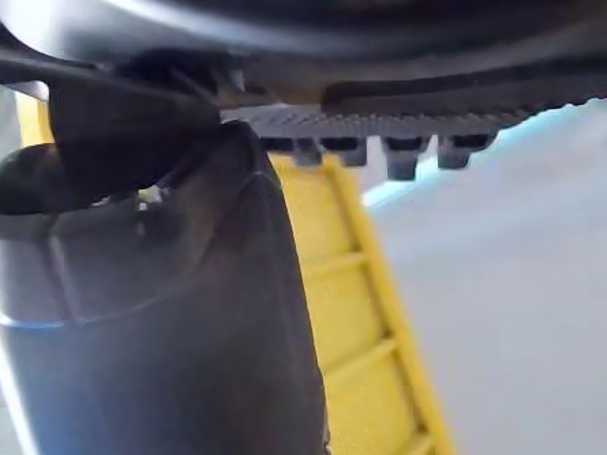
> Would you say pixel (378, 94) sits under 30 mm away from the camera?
no
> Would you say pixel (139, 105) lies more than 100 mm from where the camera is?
no
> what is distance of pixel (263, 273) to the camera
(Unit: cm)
It's about 7 cm away.
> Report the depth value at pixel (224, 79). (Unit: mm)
60 mm from the camera.
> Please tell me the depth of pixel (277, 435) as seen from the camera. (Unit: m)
The camera is 0.07 m from pixel (277, 435).
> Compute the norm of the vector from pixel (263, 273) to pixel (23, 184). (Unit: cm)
Roughly 4 cm in a straight line.
